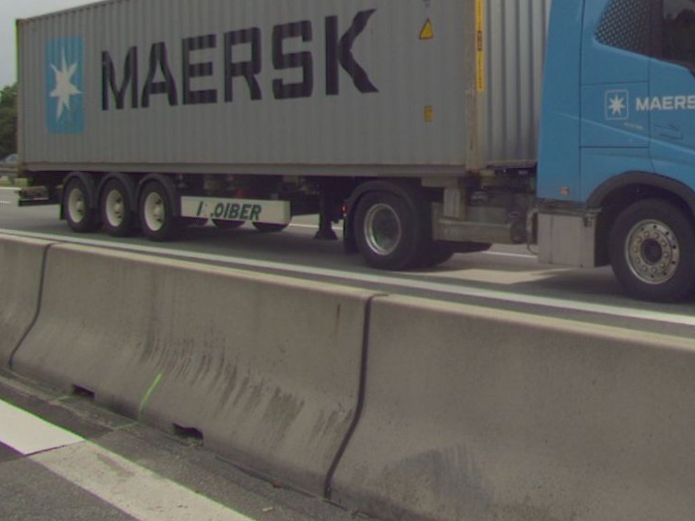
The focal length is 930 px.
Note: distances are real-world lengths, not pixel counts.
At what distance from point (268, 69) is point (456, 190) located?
3.60 meters

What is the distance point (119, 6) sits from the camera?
15801 millimetres

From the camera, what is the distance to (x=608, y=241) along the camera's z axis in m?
8.91

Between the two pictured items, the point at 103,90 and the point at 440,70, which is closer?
the point at 440,70

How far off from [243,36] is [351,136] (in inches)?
106

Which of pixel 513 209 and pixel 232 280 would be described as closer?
pixel 513 209

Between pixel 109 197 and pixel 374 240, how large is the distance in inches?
270

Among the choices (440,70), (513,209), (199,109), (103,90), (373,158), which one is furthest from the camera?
(103,90)

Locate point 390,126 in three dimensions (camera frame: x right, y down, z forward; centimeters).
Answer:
(55, -164, 1173)

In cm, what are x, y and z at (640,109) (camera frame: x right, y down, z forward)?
(294, -146, 897)

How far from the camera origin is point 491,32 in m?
9.64

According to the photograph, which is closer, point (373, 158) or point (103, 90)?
point (373, 158)

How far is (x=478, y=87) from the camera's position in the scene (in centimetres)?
987

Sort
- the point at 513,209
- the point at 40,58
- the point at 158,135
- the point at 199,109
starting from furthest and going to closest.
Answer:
the point at 40,58, the point at 158,135, the point at 199,109, the point at 513,209

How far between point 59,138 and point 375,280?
9608 millimetres

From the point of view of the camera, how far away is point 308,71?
12150 millimetres

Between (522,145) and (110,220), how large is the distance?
9326 mm

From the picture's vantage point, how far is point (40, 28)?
18.3 m

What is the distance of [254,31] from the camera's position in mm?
12946

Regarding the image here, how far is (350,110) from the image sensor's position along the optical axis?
38.0ft

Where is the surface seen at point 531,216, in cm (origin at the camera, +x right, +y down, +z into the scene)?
(188, -42, 942)

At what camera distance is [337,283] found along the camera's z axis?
1038cm

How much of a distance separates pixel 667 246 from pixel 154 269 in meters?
6.19
